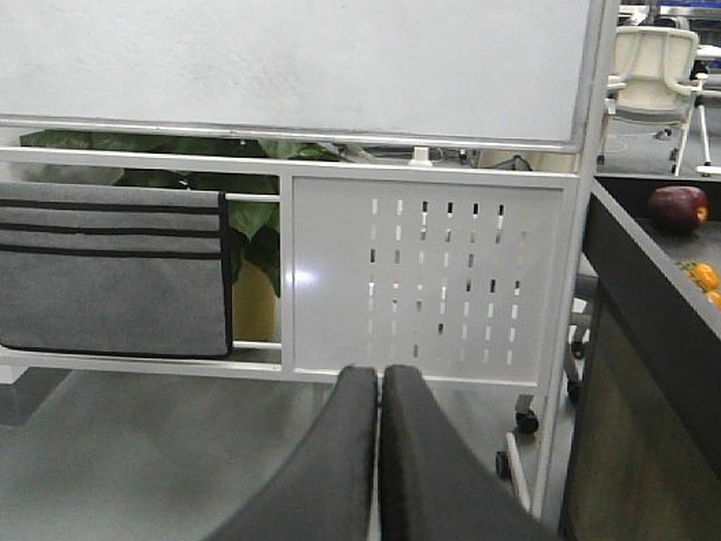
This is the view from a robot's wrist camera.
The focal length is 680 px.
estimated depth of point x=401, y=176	1.007 m
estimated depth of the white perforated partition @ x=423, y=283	1.079 m
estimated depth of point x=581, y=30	0.910 m
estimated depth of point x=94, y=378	1.836 m
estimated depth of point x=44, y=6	0.985 m
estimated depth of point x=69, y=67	1.010 m
